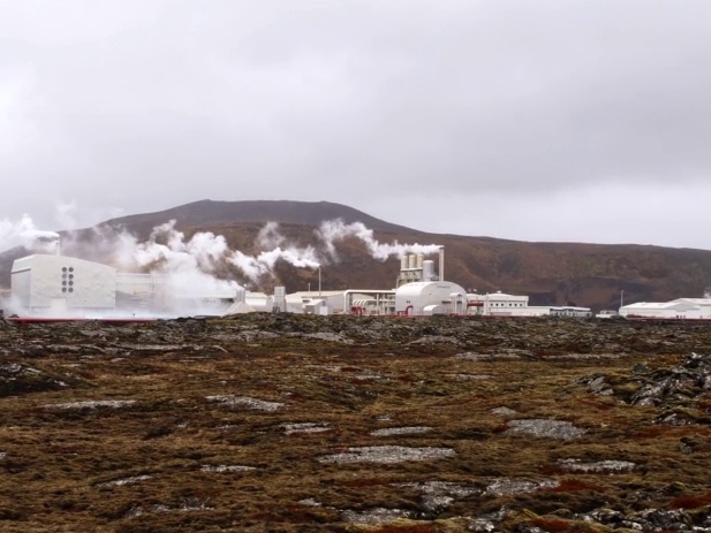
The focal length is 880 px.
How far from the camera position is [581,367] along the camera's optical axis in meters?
53.7

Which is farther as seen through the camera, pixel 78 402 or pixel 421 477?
pixel 78 402

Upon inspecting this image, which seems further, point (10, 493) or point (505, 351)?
point (505, 351)

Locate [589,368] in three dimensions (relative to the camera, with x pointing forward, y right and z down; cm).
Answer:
(5238, 1392, 616)

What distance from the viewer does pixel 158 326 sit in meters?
78.2

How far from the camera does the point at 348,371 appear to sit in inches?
1824

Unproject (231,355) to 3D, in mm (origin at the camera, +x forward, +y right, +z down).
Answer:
(57019, -8110, 5814)

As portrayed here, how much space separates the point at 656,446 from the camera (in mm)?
22711

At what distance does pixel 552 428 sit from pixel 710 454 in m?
5.73

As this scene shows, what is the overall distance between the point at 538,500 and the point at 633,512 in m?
1.93

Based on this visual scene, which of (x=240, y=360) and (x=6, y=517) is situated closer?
(x=6, y=517)

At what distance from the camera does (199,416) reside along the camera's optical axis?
29.2m

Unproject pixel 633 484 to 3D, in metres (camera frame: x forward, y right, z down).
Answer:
(17.95, 5.70, 4.49)

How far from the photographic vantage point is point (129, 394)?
34.6 m

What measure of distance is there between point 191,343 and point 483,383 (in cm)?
2661

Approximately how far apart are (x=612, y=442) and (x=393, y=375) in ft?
70.5

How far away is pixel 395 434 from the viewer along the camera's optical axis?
2571 cm

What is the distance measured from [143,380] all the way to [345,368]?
11615mm

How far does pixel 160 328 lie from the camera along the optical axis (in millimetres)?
74945

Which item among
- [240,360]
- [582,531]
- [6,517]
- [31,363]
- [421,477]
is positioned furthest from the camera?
[240,360]

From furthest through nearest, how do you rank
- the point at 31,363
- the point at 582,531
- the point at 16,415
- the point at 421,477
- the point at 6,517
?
the point at 31,363 → the point at 16,415 → the point at 421,477 → the point at 6,517 → the point at 582,531

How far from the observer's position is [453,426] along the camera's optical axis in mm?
26979

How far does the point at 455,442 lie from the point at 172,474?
27.1 feet
